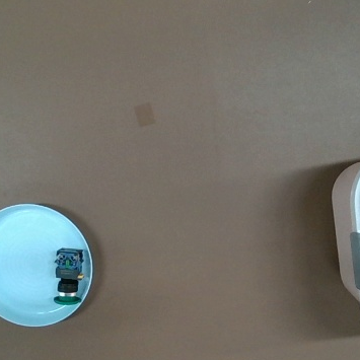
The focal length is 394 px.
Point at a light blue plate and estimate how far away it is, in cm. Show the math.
Position in the image: (16, 264)
Edge pixels: (30, 204), (30, 325)
Size in the image = 325 - 204 = 121 px
Physical size ≈ 18.4 cm
Depth = focal length · physical size / size in the image = 394 · 18.4 / 121 = 59.9 cm
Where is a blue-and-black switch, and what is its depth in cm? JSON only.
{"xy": [69, 276], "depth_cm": 56.3}
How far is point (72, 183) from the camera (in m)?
0.57
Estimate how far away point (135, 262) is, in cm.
58.5
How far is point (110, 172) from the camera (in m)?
0.57
